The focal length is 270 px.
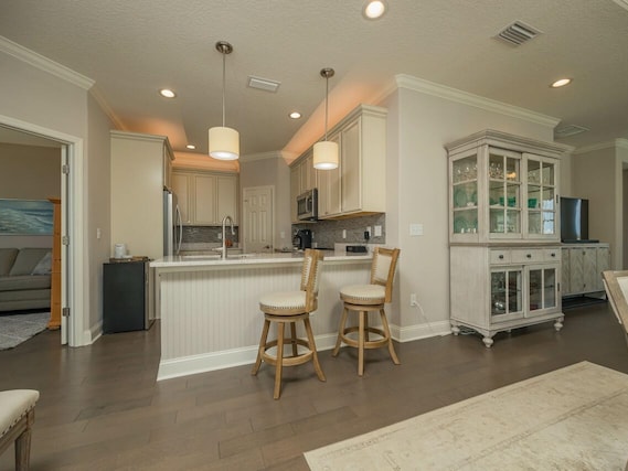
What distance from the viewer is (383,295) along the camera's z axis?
2246mm

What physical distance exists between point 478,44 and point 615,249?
4.95 m

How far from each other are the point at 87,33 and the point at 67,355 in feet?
9.26

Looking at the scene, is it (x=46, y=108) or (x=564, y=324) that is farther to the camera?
(x=564, y=324)

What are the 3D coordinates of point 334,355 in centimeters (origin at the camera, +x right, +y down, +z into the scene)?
(19, 111, 246)

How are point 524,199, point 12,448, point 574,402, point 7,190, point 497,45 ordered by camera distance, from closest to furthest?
point 12,448
point 574,402
point 497,45
point 524,199
point 7,190

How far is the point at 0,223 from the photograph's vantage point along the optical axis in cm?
440

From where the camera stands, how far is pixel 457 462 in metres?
1.29

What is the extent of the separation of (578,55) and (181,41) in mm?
3661

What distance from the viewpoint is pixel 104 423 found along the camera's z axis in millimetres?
1548

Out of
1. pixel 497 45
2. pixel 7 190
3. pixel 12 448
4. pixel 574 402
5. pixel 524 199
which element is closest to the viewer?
pixel 12 448

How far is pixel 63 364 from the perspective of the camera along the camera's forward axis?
2.28 meters

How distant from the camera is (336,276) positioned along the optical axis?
8.94 feet

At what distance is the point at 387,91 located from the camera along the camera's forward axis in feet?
10.0

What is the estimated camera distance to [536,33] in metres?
2.31

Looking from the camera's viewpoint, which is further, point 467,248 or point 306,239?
point 306,239

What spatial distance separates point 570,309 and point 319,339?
4084mm

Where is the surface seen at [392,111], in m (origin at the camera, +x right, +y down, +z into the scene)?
(0.87, -1.38, 3.01)

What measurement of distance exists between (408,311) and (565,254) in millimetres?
3271

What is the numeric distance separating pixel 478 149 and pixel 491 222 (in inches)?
30.5

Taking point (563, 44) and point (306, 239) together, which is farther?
point (306, 239)

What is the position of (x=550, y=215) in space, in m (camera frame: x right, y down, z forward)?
(2.77, -0.23, 3.19)

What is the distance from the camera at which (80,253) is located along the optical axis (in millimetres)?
2742
